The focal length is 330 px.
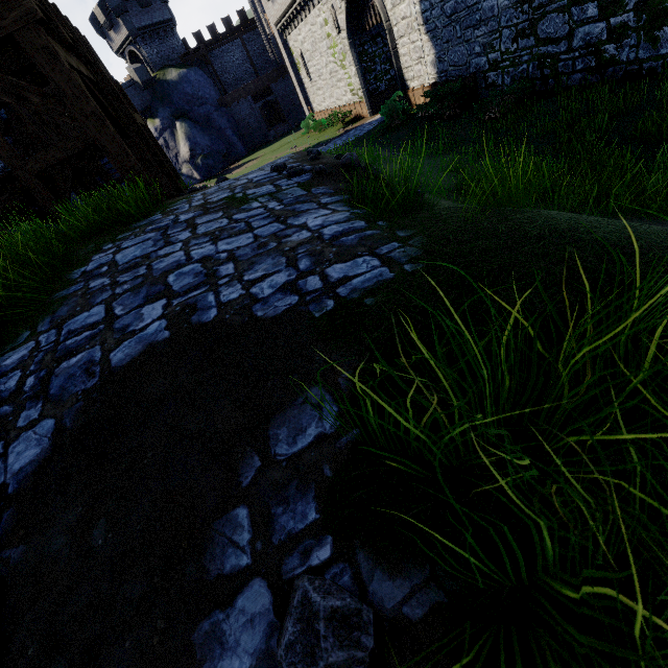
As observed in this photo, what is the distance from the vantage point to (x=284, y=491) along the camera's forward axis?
51.1 inches

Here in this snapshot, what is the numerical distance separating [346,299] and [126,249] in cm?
286

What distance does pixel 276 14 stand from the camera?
28438 millimetres

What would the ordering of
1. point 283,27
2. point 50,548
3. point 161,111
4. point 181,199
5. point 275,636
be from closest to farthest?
1. point 275,636
2. point 50,548
3. point 181,199
4. point 283,27
5. point 161,111

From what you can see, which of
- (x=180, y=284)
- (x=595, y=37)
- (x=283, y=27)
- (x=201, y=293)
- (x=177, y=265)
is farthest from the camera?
(x=283, y=27)

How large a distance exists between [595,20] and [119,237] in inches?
596

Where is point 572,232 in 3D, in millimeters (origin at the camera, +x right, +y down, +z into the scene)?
(1452, -619, 2033)

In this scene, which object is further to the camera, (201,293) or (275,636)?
(201,293)

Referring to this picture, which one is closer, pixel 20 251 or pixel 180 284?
pixel 180 284

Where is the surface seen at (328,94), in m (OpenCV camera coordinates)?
(-0.50, -20.88, 29.11)

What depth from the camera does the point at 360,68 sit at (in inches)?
896

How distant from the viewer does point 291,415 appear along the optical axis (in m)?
1.51

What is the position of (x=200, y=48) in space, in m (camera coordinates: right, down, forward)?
(-15.18, -32.56, 38.09)

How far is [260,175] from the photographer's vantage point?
16.4 ft

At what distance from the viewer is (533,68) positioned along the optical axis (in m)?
12.8

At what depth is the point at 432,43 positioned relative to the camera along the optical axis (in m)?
16.3

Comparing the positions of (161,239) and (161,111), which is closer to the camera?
(161,239)

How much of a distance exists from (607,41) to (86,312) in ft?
51.9

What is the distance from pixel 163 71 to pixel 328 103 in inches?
815

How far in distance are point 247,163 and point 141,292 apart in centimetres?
3507

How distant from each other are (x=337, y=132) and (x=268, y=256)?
27251 mm

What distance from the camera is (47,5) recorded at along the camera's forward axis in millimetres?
6430

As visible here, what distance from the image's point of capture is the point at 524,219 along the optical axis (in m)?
2.33
